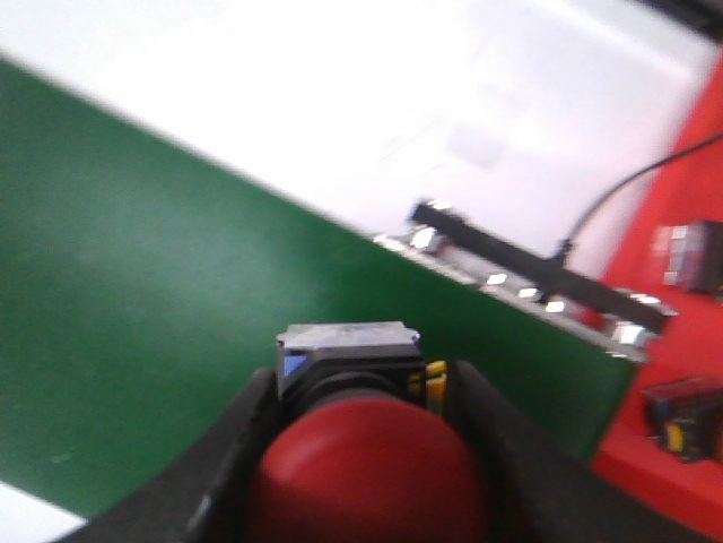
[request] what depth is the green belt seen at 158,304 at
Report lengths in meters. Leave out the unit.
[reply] 0.223
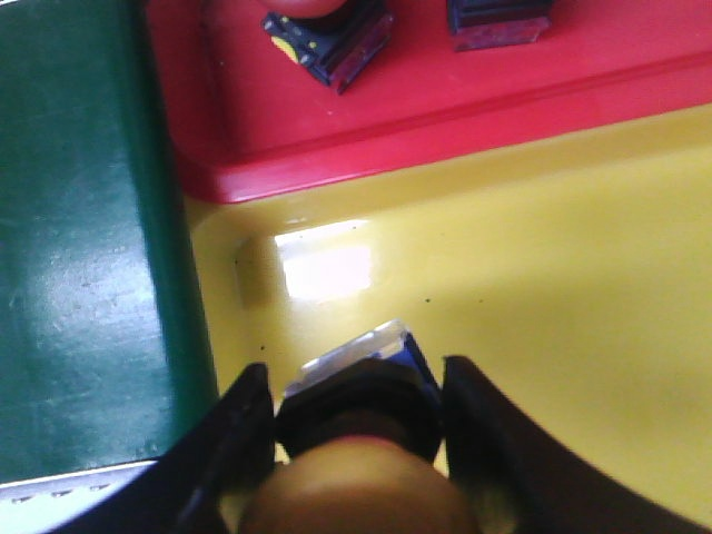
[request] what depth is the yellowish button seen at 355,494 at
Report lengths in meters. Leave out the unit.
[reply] 0.077
